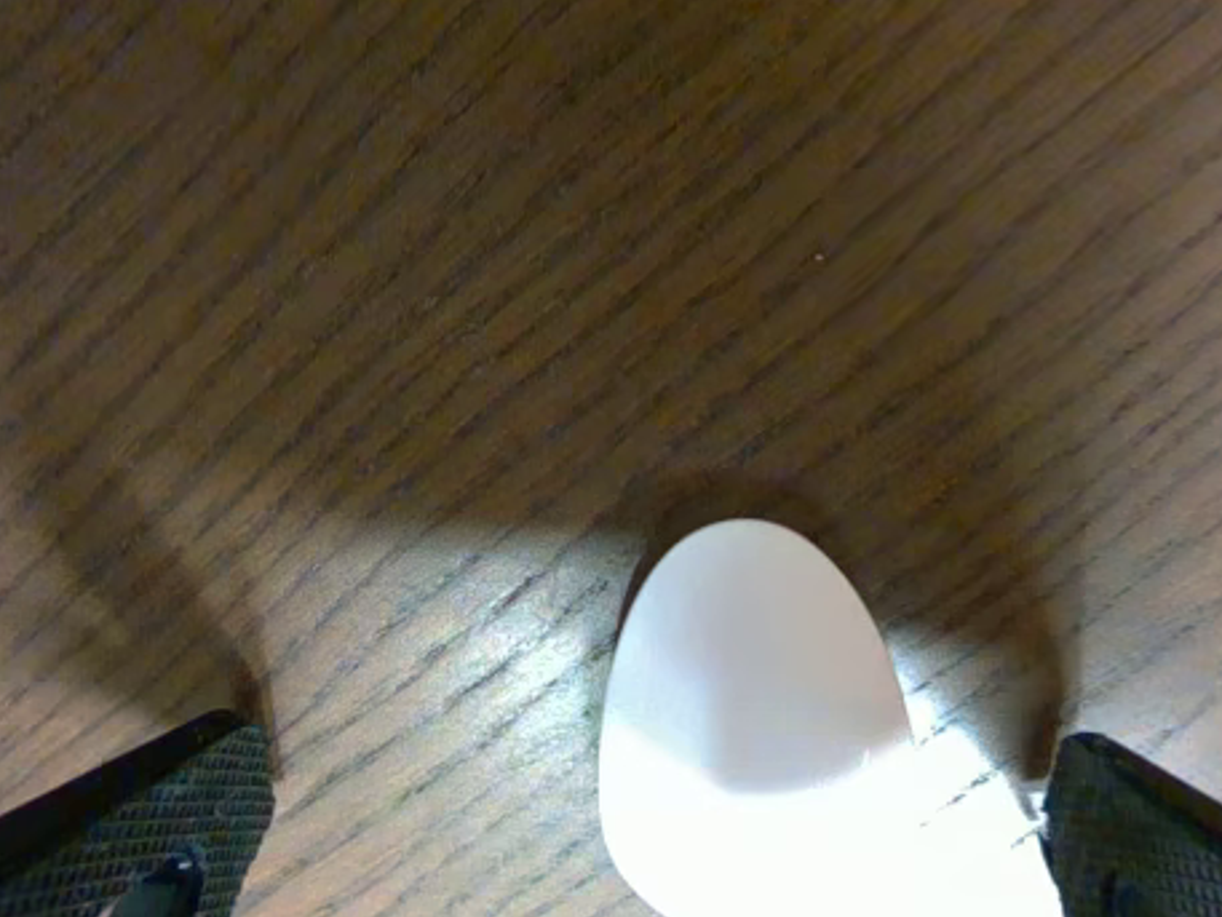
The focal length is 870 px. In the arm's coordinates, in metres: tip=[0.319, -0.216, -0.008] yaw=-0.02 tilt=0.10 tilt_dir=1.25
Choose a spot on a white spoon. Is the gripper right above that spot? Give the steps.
White spoon: pixel (755, 747)
Spot straight below the gripper: (648, 793)
Error right in the image ≈ 0.011 m
Error up in the image ≈ 0.007 m
Image right, in the arm's axes = (cos(yaw), sin(yaw)) = (cos(-0.02), sin(-0.02)) = (1.000, -0.020)
Image up, in the arm's axes = (-sin(yaw), cos(yaw)) = (0.020, 1.000)
Move = error right · image right + error up · image up = 0.011 · (1.000, -0.020) + 0.007 · (0.020, 1.000) = (0.011, 0.007) m
Goal = tip + move = (0.319, -0.216) + (0.011, 0.007) = (0.330, -0.209) m
Length of the move = √(0.011² + 0.007²) = 0.013 m
Lined up (within 0.02 m)? 0.013 < 0.02, so yes
